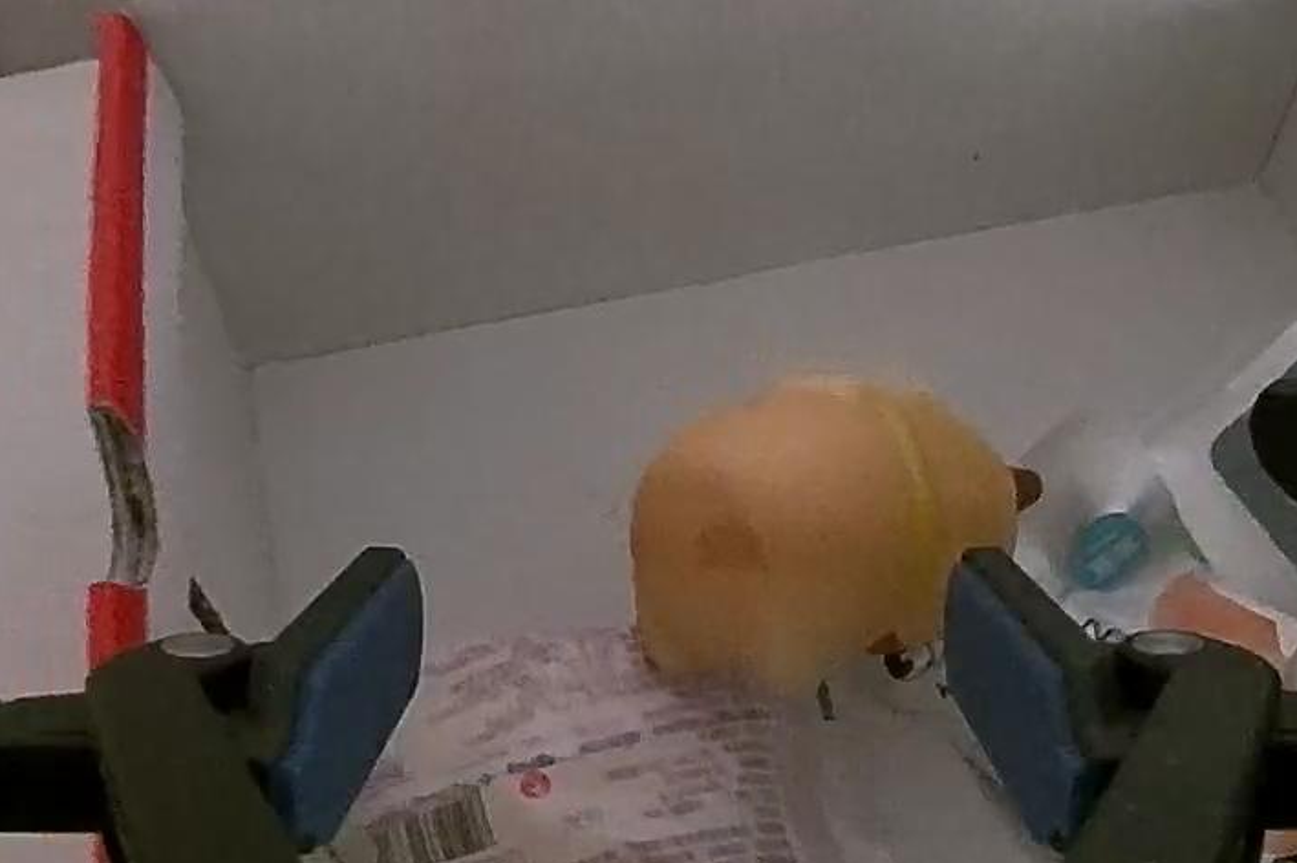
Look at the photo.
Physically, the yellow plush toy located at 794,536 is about 6.4 centimeters in length.
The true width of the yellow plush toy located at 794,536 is 4.4 centimeters.
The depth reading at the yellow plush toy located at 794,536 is 19.7 centimeters.
